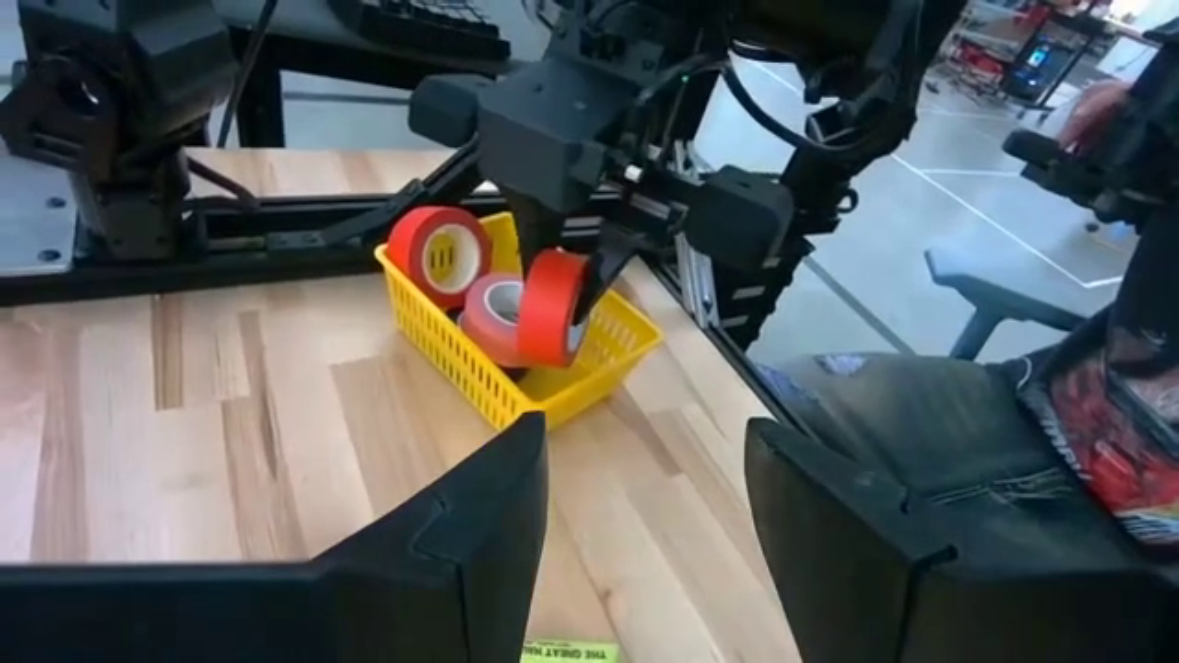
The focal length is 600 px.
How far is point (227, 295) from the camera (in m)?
0.37
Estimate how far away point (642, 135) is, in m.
0.26
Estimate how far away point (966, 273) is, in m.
0.70
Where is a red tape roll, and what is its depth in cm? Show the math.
Position in the image: (439, 242)
Endpoints: (407, 213), (474, 279)
Span in pixels = sqrt((474 - 407)^2 + (279 - 213)^2) = 94 px
Actual span: about 5.3 cm
Depth = focal length * actual span / span in pixels = 600 * 5.3 / 94 = 33.8 cm
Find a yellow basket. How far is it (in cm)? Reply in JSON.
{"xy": [616, 323], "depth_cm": 37.0}
